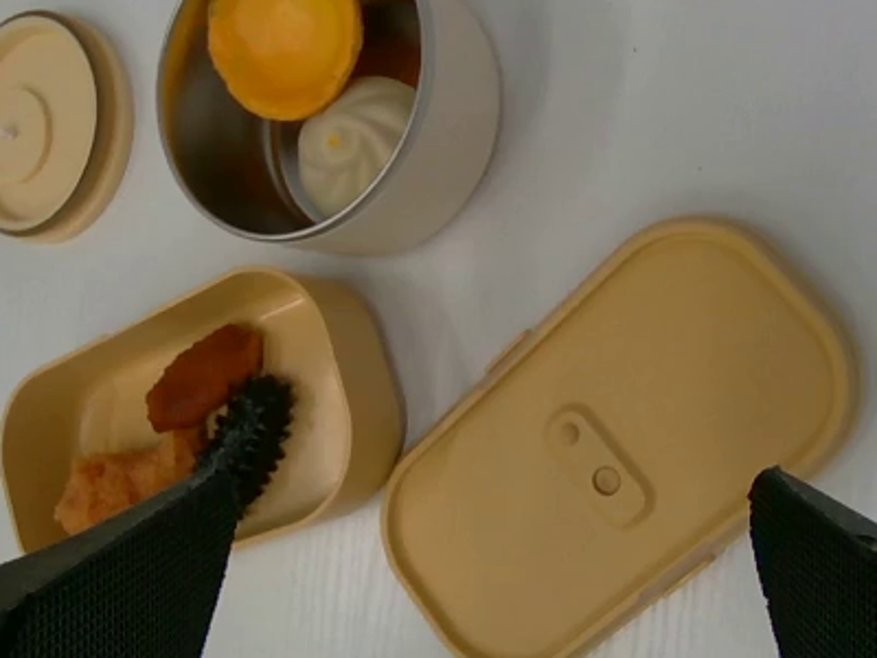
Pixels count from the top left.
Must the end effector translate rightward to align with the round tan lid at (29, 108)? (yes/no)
no

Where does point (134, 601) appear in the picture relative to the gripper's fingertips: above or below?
below

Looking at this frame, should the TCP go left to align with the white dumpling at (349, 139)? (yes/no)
yes

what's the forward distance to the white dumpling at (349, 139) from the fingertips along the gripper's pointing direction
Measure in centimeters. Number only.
17.8

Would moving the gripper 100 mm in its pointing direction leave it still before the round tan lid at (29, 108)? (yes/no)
yes

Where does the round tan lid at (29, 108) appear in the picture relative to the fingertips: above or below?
above

